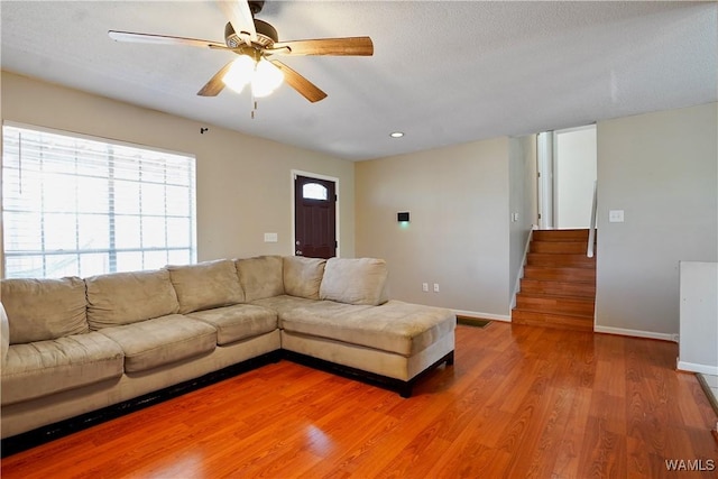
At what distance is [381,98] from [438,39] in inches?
38.7

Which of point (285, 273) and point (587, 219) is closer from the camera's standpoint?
point (285, 273)

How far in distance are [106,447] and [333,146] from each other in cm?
392

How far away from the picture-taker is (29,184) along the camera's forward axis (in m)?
2.67

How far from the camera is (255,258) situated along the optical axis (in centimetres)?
380

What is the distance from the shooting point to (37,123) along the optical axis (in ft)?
8.84

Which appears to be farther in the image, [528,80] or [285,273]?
[285,273]

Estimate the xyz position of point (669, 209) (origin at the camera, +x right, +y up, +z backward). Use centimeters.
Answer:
(314, 31, -347)

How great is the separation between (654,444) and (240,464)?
2.17 m

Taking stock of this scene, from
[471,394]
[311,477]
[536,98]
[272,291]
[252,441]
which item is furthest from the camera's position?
[272,291]

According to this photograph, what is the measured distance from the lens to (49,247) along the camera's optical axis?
2.78 meters

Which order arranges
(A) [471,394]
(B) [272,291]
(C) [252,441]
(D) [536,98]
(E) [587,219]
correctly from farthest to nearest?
(E) [587,219], (B) [272,291], (D) [536,98], (A) [471,394], (C) [252,441]

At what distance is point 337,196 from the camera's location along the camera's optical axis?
552 centimetres

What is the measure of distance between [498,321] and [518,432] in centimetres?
259

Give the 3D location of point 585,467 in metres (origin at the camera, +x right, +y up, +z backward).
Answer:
(1.10, -1.11, -1.67)

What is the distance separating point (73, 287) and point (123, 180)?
117cm

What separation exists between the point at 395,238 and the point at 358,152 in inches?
56.8

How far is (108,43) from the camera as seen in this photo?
7.15ft

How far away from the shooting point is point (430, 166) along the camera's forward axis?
16.4 feet

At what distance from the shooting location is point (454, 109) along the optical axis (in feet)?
11.0

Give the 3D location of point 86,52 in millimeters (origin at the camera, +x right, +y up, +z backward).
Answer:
(-1810, 1246, -2281)

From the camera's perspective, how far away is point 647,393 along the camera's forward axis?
2.41 metres

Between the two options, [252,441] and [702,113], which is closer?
[252,441]
